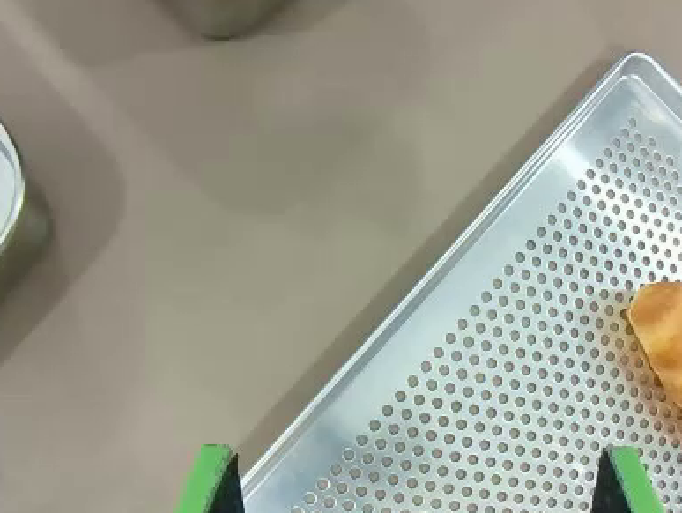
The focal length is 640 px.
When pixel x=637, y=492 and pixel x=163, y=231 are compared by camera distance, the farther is pixel x=163, y=231.
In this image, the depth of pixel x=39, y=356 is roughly 10 inches.
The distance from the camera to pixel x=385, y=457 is 10 inches.
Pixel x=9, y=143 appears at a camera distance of 8 inches.
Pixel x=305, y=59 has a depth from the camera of 11 inches.
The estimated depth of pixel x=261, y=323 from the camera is 10 inches.
